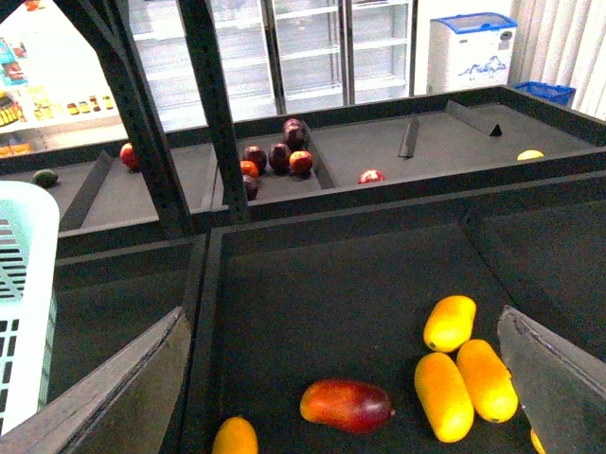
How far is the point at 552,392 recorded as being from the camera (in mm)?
80

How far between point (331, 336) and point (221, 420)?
8.61 inches

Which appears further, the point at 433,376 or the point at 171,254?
the point at 171,254

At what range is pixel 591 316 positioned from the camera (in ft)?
2.026

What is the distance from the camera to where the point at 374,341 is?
621 millimetres

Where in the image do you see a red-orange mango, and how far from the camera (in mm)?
(346, 404), 493 mm

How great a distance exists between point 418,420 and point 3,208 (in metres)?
0.524

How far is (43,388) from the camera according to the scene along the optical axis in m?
0.251

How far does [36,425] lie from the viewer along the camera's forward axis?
0.062 metres

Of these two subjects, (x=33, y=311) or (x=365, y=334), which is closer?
(x=33, y=311)

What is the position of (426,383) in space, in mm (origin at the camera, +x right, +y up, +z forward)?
(168, -207, 511)

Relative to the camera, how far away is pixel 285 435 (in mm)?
505

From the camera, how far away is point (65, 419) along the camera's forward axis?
0.206ft

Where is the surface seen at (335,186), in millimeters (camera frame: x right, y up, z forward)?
(87, 121, 1021)

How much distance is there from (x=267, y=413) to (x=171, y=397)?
1.637 ft

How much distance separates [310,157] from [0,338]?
93.7 cm

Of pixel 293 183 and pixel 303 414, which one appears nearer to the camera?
pixel 303 414

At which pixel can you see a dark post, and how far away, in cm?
(213, 103), 73.0 cm

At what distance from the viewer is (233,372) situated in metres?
0.600

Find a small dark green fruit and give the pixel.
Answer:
(45, 176)
